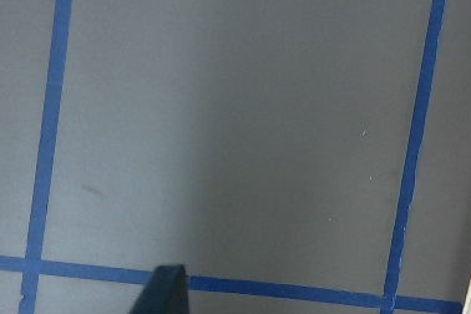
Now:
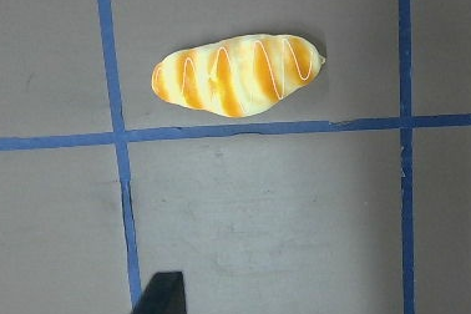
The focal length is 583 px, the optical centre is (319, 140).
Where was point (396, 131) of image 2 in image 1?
[18, 275]
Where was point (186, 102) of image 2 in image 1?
out of view
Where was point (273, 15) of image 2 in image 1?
out of view
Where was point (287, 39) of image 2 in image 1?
out of view
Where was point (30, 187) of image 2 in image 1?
out of view
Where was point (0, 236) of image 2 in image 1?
out of view
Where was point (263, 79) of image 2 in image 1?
out of view
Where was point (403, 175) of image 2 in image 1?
out of view
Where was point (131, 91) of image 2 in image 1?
out of view
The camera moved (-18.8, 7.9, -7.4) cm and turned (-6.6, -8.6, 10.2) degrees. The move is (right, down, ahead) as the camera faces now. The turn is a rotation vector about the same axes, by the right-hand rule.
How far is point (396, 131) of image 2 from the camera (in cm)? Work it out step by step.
Same point in image 1: (18, 275)
Lens distortion: small
Corrected for the turn = (18, 275) rotated by (6.6, 8.6, -10.2) degrees = (147, 240)
Shift in x = 147 - 396 = -249 px
Pixels from centre = 147 - 319 = -172 px
Depth = (focal length * move right - pixels from centre * move ahead) / shift = (583 * (-18.8) - (-172) * (-7.4)) / (-249) = (-10960.4 - 1272.8) / (-249) = -12233.2 / (-249) = 49.1 cm
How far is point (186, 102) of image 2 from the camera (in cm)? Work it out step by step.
Same point in image 1: out of view, so can't triangulate
Depth: about 46.1 cm
